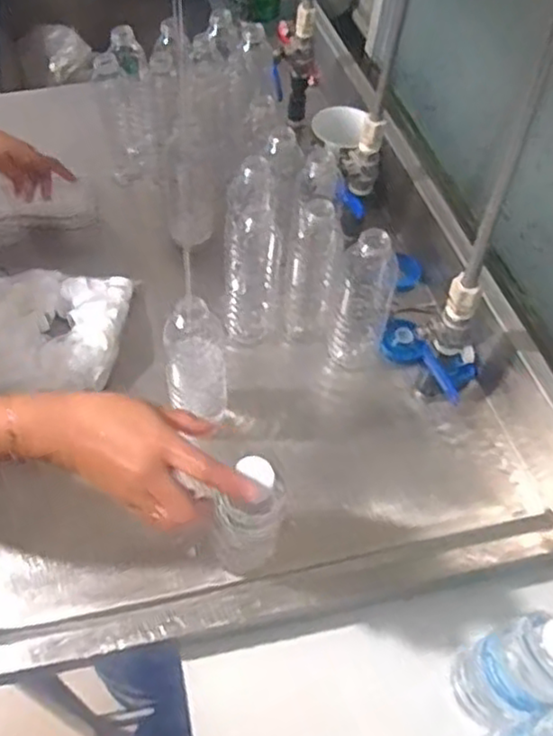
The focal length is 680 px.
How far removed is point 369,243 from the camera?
691 mm

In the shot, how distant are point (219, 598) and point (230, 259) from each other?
14.31 inches

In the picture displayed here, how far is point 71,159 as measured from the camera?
3.238 feet

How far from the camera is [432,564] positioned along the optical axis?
2.426 feet

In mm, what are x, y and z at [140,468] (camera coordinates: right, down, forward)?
(-102, 72, 514)

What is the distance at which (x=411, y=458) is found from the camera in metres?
0.80

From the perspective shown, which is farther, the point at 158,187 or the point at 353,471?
the point at 158,187

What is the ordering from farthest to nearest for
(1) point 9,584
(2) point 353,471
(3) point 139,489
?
(2) point 353,471 > (1) point 9,584 > (3) point 139,489

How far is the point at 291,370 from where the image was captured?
2.863 feet

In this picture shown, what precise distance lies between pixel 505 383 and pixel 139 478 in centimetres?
45.8

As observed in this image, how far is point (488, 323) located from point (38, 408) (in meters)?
0.51

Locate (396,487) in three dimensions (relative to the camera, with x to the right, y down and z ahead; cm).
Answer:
(12.4, 12.2, 79.4)

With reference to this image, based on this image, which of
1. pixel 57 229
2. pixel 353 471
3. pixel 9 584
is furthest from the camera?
pixel 57 229

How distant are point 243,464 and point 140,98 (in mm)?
643

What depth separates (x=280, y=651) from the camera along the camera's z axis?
0.73m

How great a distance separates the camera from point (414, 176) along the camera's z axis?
888 mm

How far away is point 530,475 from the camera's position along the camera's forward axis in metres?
0.81

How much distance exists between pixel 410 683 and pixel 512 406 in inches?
11.65

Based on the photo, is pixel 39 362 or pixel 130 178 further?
pixel 130 178

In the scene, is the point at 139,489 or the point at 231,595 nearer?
the point at 139,489

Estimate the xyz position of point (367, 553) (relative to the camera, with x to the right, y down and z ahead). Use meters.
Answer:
(0.085, 0.180, 0.747)

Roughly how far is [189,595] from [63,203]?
1.741 ft

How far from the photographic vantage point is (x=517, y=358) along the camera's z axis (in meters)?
0.78
